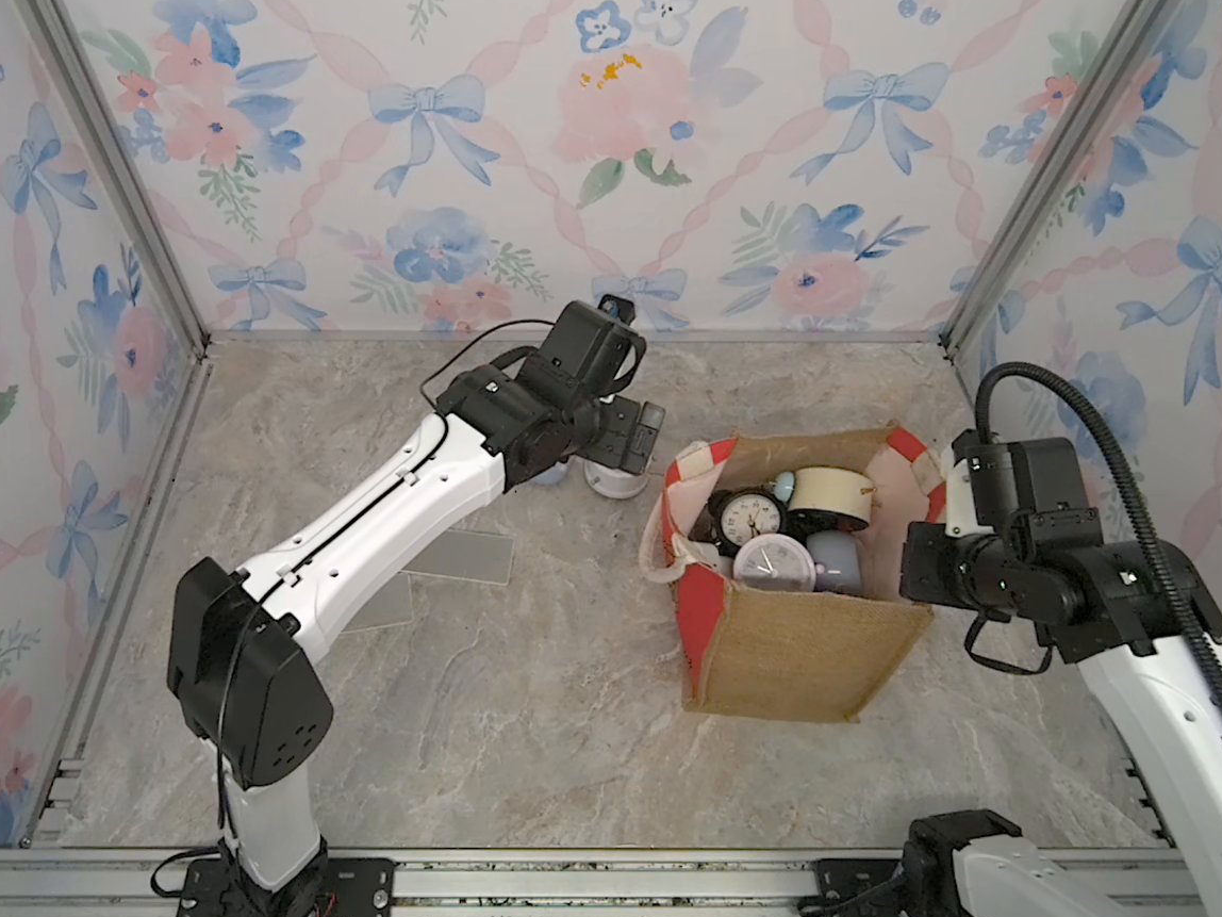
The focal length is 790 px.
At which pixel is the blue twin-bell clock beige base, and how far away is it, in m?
(821, 489), 0.858 m
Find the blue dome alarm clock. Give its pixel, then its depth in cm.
(840, 555), 86.2 cm
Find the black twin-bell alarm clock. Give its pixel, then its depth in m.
(736, 517), 0.925 m
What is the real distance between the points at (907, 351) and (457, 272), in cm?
70.2
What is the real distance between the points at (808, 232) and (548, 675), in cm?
71.1
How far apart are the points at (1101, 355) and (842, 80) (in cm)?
46.0
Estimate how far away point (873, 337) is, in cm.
126.1
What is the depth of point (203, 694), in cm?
49.2
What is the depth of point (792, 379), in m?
1.185
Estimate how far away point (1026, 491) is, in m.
0.541
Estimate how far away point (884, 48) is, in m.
0.935
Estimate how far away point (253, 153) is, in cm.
103.1
